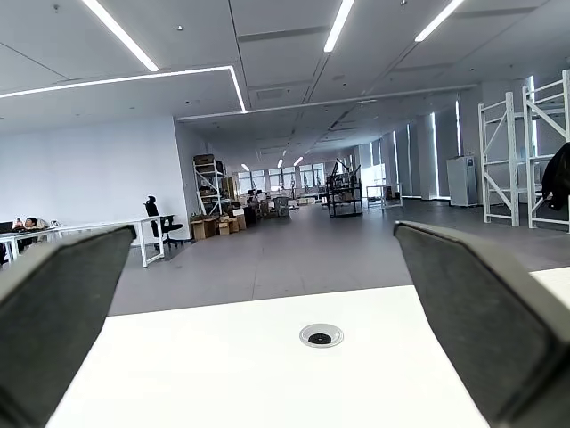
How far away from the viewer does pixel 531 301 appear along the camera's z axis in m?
0.049

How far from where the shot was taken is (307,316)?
47.5 centimetres

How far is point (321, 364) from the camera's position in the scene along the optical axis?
1.121 feet

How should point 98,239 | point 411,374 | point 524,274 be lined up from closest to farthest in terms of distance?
point 524,274
point 98,239
point 411,374

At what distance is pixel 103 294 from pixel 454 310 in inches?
3.74

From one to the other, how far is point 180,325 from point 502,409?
0.514 metres

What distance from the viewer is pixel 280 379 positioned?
0.318m

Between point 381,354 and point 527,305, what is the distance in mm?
349

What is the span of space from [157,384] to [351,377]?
9.19 inches

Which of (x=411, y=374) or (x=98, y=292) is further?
(x=411, y=374)

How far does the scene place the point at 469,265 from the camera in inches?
2.41

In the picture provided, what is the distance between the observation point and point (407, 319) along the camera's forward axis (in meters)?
0.436

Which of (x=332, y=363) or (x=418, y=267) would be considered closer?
(x=418, y=267)

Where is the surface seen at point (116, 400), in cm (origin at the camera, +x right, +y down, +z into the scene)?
(-19.1, 20.0, 30.5)

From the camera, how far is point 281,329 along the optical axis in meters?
0.441

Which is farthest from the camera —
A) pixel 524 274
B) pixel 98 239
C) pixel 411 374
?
pixel 411 374

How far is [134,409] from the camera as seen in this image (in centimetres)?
29.0

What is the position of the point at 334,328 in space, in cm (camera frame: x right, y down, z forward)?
(8.0, 16.5, 42.9)

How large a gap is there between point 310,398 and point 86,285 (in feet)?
0.931

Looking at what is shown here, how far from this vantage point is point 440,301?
0.072 m

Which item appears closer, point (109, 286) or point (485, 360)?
point (485, 360)

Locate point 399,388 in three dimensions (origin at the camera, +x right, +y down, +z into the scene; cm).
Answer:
(12.2, 17.4, 28.7)

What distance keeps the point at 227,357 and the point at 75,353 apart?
349mm
